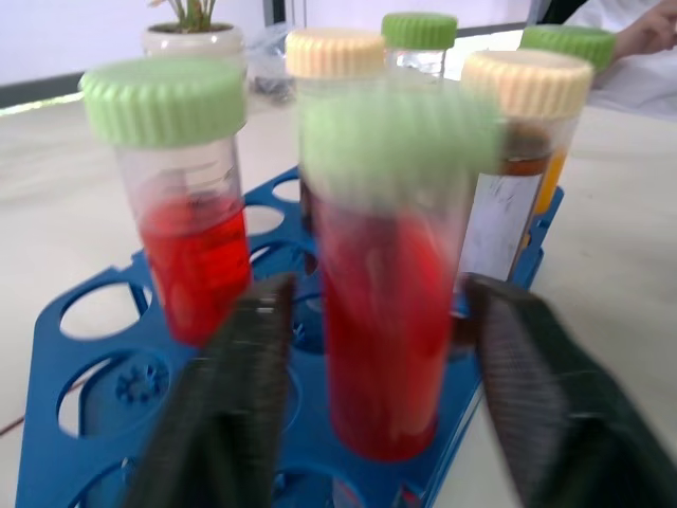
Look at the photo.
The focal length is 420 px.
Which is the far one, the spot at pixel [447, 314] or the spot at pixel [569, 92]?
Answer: the spot at pixel [569, 92]
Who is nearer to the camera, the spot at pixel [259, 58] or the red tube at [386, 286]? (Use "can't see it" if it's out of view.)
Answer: the red tube at [386, 286]
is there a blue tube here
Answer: no
